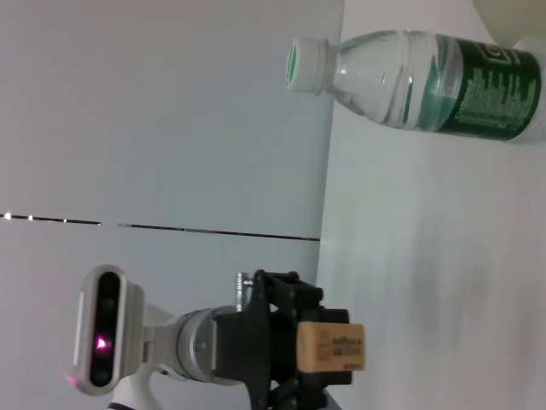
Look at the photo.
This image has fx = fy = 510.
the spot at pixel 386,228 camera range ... 57.9cm
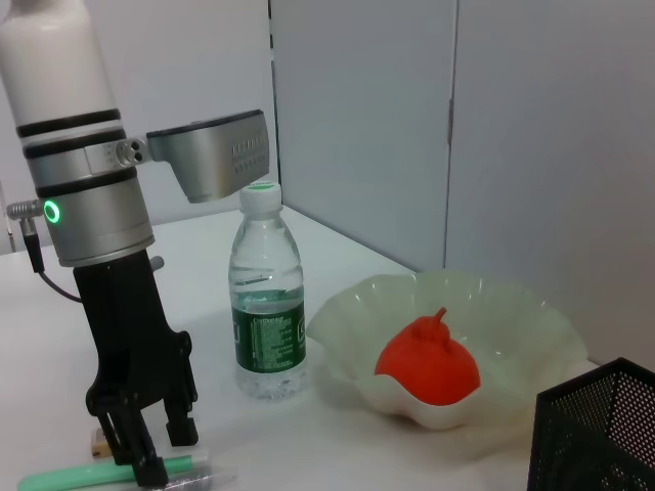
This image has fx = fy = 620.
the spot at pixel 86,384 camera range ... 54.4cm
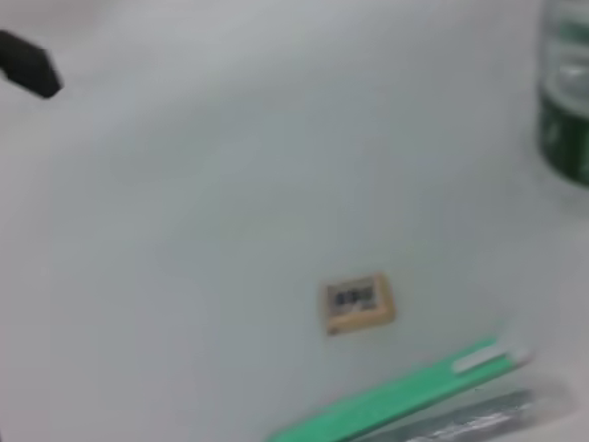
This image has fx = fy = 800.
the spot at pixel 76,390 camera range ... 39.3cm
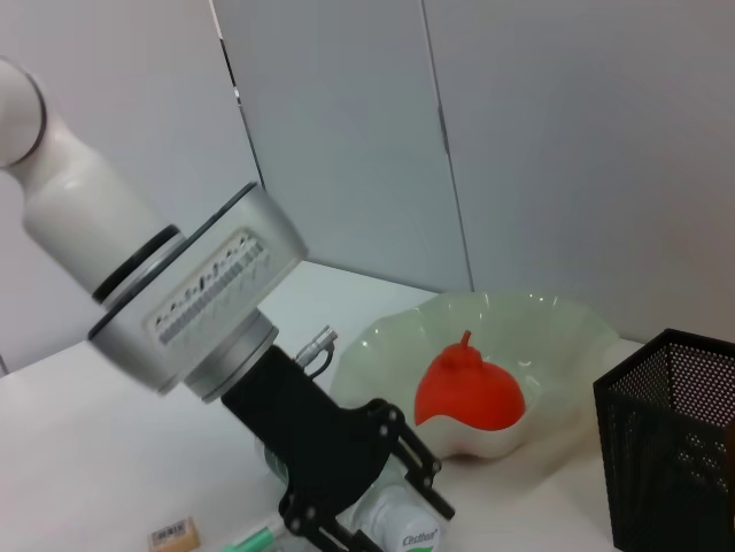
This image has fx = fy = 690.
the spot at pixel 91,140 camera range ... 87.8cm
